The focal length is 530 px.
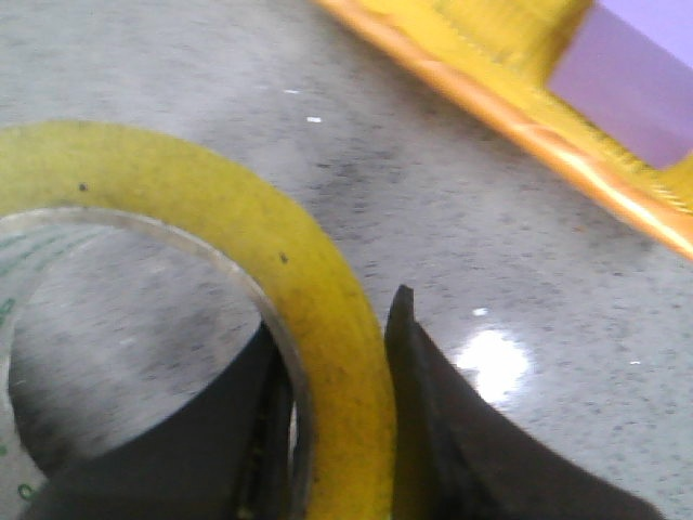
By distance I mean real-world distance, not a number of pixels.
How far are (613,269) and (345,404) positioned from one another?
0.604ft

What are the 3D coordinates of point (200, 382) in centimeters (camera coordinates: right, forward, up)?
(-6.6, 24.2, -6.7)

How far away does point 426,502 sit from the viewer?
7.6 cm

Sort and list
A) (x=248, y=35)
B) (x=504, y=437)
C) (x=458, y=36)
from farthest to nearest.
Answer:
1. (x=248, y=35)
2. (x=458, y=36)
3. (x=504, y=437)

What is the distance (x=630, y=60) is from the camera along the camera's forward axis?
0.617ft

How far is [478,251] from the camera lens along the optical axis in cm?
24.2

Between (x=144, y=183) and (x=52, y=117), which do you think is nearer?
(x=144, y=183)

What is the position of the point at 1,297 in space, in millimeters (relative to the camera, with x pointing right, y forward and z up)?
(-85, 131, -15)

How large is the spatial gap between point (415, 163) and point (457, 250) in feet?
0.149

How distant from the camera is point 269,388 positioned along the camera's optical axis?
3.52 inches

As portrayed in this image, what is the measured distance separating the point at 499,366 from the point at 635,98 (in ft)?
0.398

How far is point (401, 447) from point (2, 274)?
98mm

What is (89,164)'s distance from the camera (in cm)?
9.2

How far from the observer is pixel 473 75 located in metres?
0.196

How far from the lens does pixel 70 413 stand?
0.244 metres

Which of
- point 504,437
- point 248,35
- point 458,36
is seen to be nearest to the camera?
point 504,437

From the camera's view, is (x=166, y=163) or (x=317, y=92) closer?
(x=166, y=163)

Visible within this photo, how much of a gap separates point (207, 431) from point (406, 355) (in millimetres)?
45

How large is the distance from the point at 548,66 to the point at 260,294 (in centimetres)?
19.8

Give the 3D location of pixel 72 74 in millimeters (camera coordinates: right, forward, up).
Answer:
(-138, 268, 81)

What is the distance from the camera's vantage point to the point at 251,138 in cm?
25.7

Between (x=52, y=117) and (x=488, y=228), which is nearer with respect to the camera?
(x=488, y=228)

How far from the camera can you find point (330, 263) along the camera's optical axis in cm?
9.9
